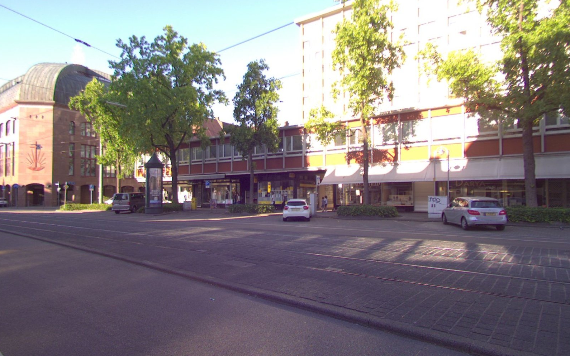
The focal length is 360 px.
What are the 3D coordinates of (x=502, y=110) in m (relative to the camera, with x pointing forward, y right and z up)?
(21.95, 12.94, 3.90)

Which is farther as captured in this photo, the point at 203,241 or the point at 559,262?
the point at 203,241

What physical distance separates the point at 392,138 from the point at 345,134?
4436mm

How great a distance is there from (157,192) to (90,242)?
21.6 meters

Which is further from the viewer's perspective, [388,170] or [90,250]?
[388,170]

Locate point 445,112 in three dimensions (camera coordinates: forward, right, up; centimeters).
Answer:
(2657, 1168, 459)

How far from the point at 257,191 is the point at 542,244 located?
34.6 m

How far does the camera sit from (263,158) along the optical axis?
119 ft

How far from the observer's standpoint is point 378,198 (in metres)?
35.4

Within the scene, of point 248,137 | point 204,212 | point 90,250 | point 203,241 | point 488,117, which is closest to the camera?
point 90,250

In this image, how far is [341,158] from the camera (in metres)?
31.5

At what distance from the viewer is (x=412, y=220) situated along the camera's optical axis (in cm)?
2222

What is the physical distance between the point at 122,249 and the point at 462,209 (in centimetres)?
1553

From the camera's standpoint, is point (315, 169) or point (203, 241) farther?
point (315, 169)

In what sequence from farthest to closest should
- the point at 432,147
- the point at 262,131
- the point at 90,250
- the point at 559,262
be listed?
the point at 262,131, the point at 432,147, the point at 90,250, the point at 559,262

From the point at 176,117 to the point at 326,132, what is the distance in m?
15.7

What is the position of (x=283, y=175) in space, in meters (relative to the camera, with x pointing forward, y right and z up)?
(37.13, -0.19, 0.23)

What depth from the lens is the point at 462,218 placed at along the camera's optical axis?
17764mm

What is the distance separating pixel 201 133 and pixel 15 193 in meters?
41.8

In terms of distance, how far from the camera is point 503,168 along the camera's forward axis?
23.9 m

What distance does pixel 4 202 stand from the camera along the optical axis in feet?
182

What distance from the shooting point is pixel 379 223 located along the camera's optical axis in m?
21.4

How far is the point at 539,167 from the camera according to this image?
22.8 m
